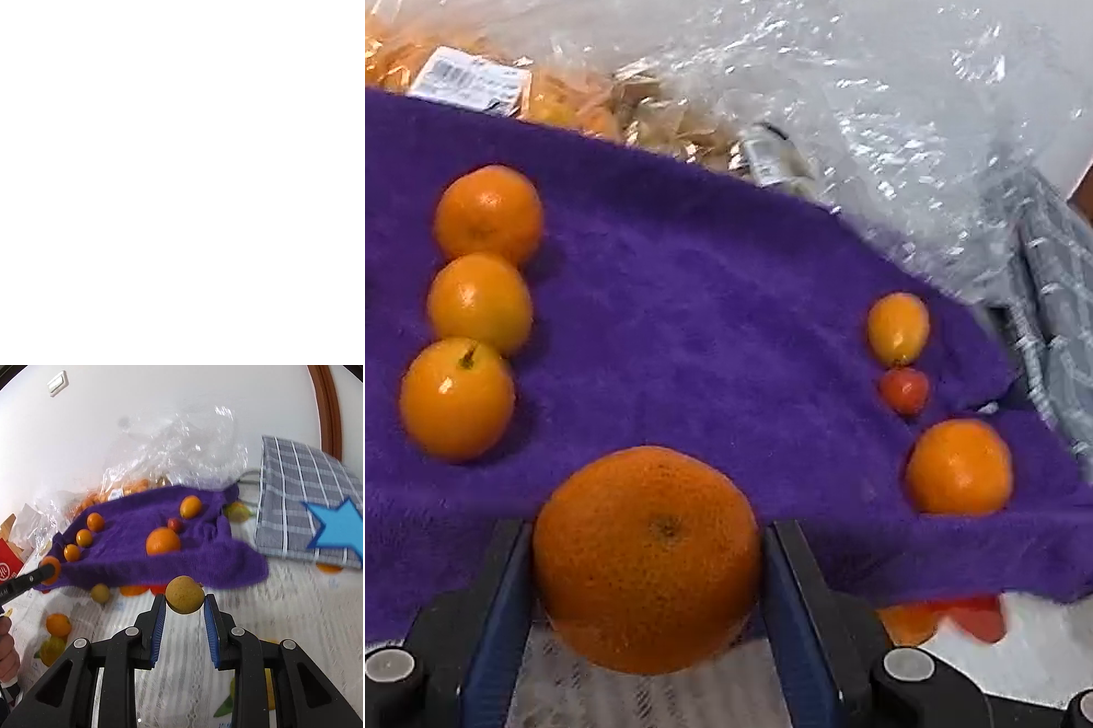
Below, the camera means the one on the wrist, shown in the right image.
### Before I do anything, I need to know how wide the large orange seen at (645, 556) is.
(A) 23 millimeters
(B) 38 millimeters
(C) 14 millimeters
B

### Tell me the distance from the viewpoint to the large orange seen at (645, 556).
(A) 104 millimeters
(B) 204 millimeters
A

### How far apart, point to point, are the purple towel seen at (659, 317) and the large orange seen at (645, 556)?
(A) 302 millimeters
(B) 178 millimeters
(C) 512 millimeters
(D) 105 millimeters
B

